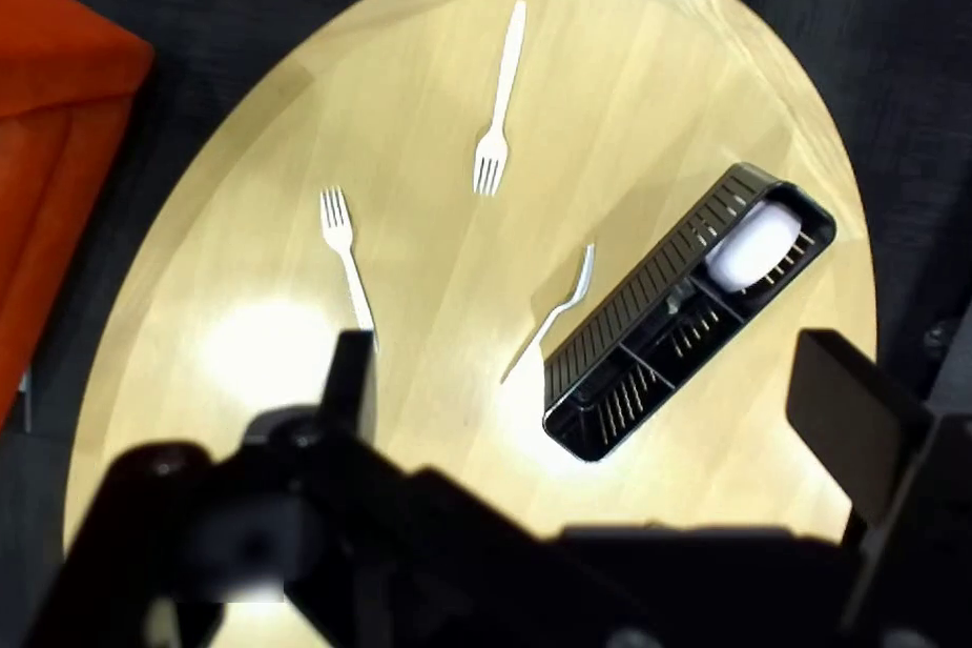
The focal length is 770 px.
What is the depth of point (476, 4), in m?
0.619
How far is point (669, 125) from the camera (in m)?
0.638
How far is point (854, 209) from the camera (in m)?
0.655
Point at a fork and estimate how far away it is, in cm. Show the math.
Location: (493, 149)
Edge pixels: (484, 194), (516, 1)
Apparent size = √((516 − 484)² + (194 − 1)²) = 196 px
Physical size ≈ 15.9 cm
Depth = focal length × physical size / apparent size = 770 × 15.9 / 196 = 62.5 cm
